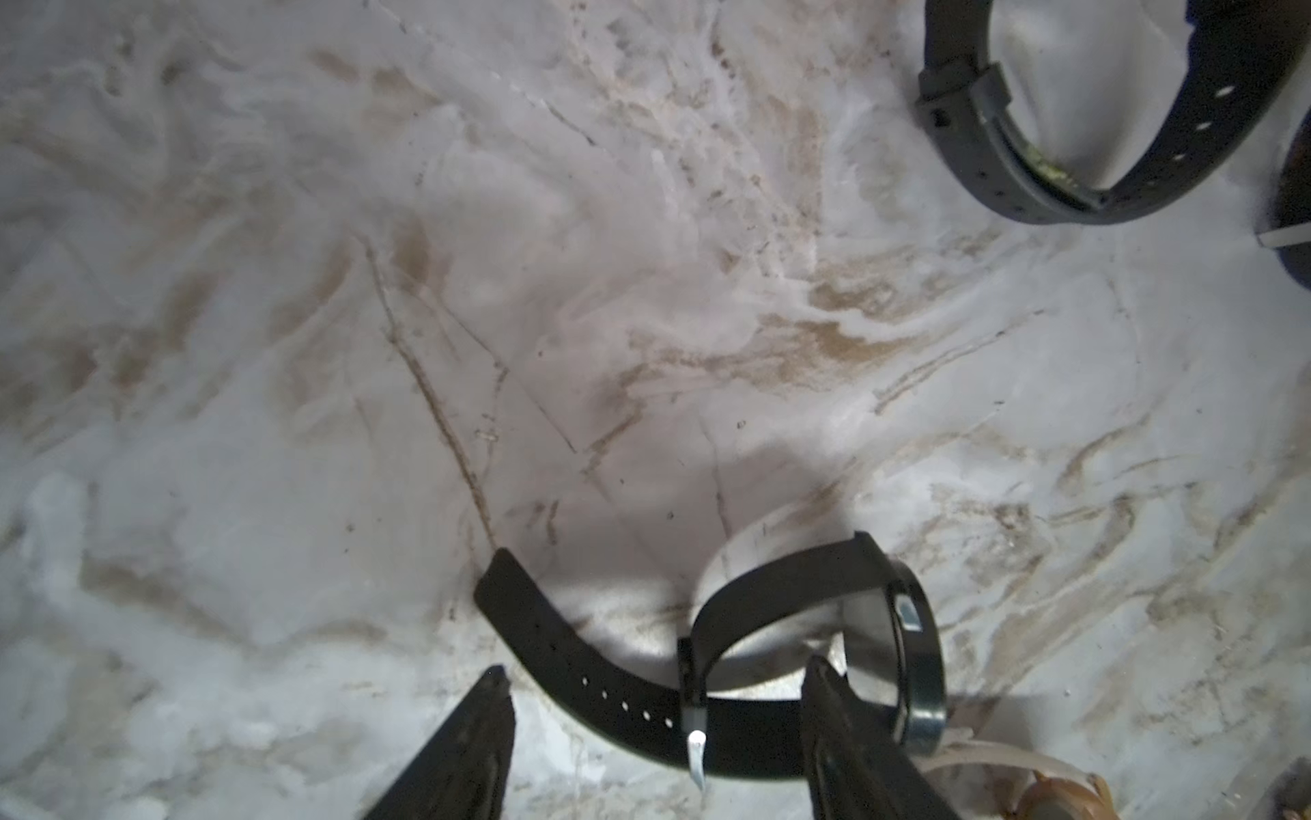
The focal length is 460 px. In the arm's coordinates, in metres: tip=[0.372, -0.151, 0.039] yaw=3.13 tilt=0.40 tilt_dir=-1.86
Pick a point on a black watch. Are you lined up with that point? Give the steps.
Black watch: at (602, 674)
Going straight down, the gripper lands at: (636, 620)
Gap right in the image ≈ -0.009 m
Gap up in the image ≈ -0.012 m
Image right, in the arm's axes = (cos(yaw), sin(yaw)) = (cos(3.13), sin(3.13)) = (-1.000, 0.012)
Image up, in the arm's axes = (-sin(yaw), cos(yaw)) = (-0.012, -1.000)
Move = gap right × image right + gap up × image up = -0.009 × (-1.000, 0.012) + (-0.012) × (-0.012, -1.000) = (0.009, 0.012) m
Target = tip + move = (0.372, -0.151) + (0.009, 0.012) = (0.381, -0.139) m
Distance to move = √(0.009² + 0.012²) = 0.015 m
Lined up (within 0.02 m)? 0.015 < 0.02, so yes
